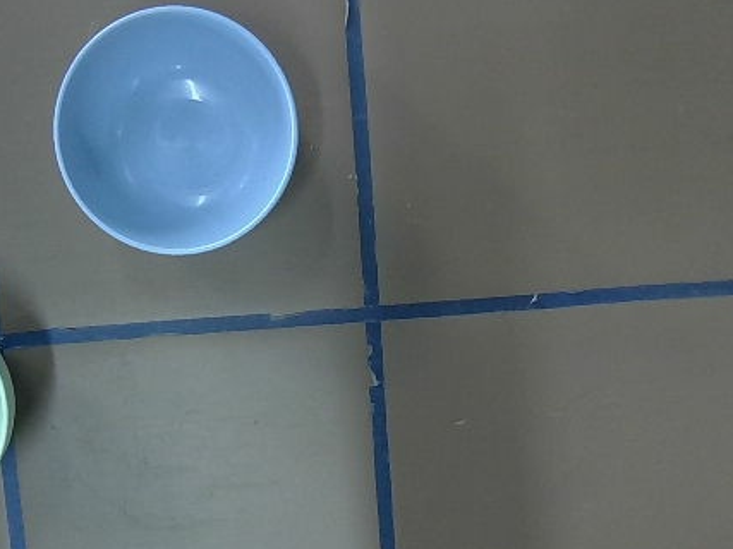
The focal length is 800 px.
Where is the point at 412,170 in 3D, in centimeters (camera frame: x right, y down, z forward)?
(2.8, -6.4, 50.3)

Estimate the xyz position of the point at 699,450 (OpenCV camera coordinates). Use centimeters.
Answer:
(21.2, 11.3, 52.1)

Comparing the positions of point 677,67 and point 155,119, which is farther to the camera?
point 677,67

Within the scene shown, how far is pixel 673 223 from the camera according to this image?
0.52 metres

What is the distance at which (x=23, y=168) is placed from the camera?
1.597 feet

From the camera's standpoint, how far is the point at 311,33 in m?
0.49

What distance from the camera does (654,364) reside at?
517 mm

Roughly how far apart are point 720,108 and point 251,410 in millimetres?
345

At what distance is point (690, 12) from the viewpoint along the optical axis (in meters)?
0.51

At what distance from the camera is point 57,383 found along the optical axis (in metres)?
0.49

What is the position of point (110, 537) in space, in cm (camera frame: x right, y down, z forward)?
(-16.6, 17.2, 49.8)

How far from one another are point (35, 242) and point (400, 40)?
10.22 inches

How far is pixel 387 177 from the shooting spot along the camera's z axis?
50.2cm

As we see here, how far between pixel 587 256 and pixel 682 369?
9.4 centimetres

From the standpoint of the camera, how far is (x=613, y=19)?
1.665ft

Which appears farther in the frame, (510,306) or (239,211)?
(510,306)

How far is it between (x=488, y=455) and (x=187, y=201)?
24.8 cm

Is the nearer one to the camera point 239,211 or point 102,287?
point 239,211

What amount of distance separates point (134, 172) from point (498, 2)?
24.3 cm

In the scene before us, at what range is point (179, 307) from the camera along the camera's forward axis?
0.50m

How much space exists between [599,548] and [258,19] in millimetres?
398
